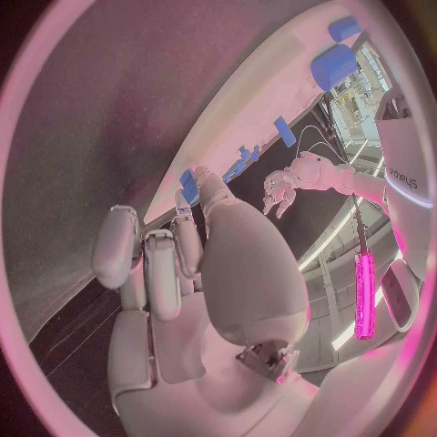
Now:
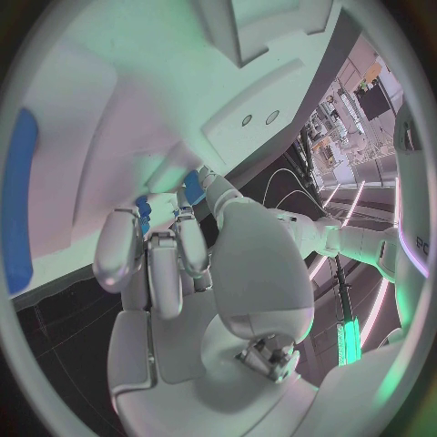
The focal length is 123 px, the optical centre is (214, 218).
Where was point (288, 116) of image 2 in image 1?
[313, 99]
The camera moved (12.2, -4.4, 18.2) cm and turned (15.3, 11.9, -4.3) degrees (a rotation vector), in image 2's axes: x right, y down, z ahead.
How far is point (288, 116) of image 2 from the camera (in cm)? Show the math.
In image 1: (313, 99)
Lens distortion: too large to triangulate
Estimated depth ≈ 15.7 cm
